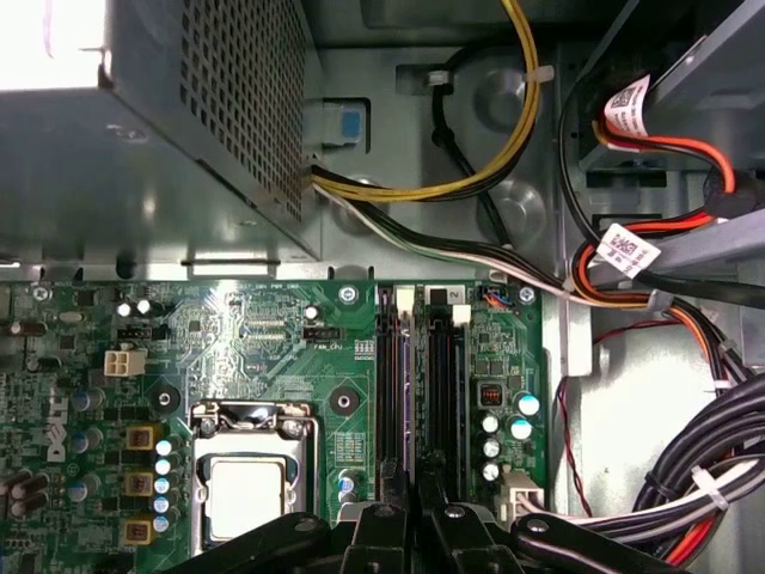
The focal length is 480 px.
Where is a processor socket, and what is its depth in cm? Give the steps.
Location: (256, 449)
Endpoints: (193, 478), (317, 477)
Size in pixels = sqrt((317 - 193)^2 + (478 - 477)^2) = 124 px
Actual size: about 4.9 cm
Distance from the camera = focal length * actual size / size in pixels = 480 * 4.9 / 124 = 19.0 cm
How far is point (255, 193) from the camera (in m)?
0.12
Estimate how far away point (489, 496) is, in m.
0.18
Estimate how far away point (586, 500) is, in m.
0.20
